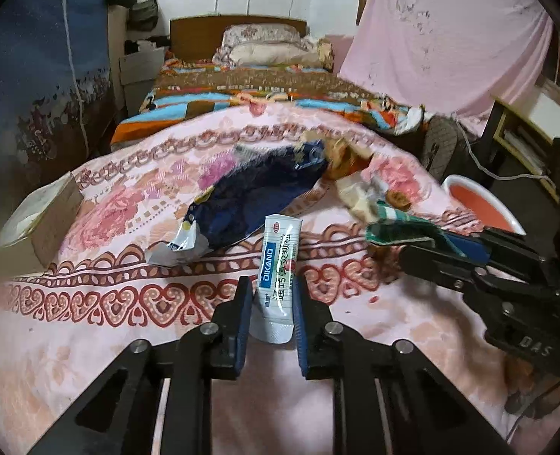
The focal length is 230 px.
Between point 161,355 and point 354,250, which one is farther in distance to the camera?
point 354,250

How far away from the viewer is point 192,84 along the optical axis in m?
0.975

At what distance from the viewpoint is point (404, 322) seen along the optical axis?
0.112 meters

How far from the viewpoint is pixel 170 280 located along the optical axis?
124mm

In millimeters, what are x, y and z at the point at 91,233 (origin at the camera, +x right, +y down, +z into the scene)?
(-156, 5, 147)

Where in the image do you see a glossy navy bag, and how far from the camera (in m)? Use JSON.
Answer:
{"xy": [259, 197], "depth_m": 0.151}

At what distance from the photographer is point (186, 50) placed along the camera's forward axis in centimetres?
161.7

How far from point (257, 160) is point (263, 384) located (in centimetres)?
13.3

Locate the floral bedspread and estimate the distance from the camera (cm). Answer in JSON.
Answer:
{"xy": [85, 326], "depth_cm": 9.3}

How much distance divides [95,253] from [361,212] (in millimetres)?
205

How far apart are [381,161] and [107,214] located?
0.286m

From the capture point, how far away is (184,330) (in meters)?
0.106

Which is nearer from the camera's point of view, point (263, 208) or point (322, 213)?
point (263, 208)

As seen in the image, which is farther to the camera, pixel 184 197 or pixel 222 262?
pixel 184 197

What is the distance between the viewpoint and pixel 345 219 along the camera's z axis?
0.173 metres

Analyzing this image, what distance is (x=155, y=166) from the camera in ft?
0.675

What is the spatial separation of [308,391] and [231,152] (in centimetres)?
20.6

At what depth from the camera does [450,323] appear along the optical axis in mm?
104

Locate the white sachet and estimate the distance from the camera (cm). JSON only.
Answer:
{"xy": [279, 277], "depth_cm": 12.2}

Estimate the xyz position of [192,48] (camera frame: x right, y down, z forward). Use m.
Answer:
(-0.821, -1.725, 1.629)
